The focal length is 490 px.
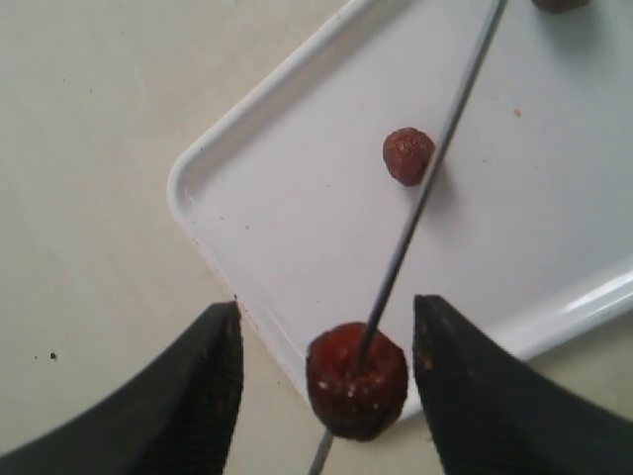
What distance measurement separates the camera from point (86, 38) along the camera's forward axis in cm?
29.1

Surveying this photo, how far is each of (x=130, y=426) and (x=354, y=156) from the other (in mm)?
202

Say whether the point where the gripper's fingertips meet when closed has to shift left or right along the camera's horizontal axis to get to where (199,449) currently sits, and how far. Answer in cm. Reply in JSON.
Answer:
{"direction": "left", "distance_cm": 2.3}

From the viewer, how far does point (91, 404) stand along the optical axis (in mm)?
348

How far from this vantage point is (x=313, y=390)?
11.6 centimetres

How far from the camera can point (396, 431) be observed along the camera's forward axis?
284 mm

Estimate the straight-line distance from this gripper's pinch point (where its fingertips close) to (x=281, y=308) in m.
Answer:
0.171

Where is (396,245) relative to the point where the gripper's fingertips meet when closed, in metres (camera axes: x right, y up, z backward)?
(0.042, 0.016, -0.140)

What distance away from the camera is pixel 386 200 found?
0.257 m

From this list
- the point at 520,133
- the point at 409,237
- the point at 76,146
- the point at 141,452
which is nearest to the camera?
the point at 141,452

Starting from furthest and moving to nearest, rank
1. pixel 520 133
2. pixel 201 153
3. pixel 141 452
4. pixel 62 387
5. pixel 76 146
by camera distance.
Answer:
pixel 62 387
pixel 76 146
pixel 201 153
pixel 520 133
pixel 141 452

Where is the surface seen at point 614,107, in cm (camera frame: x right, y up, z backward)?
(13.5, 4.9, -22.1)

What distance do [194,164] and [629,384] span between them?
0.825 ft

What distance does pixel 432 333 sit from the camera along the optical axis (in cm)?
10.4

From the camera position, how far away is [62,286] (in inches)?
13.12

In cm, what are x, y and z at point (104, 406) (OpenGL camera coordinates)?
(-3.3, -3.0, -7.8)

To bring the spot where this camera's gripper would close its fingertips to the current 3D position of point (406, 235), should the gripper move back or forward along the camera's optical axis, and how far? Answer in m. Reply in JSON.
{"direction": "forward", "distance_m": 0.134}

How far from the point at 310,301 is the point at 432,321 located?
0.180 metres

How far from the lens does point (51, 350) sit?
0.349 m

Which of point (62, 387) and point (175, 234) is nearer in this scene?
point (175, 234)

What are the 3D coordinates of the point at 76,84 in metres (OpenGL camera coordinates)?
(-0.145, 0.080, -0.299)

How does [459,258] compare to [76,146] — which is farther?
[76,146]

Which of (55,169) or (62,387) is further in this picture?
(62,387)

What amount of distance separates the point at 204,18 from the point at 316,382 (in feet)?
0.723

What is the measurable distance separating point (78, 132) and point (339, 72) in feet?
0.557

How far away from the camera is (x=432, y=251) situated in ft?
0.835

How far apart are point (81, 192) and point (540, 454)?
31.2 centimetres
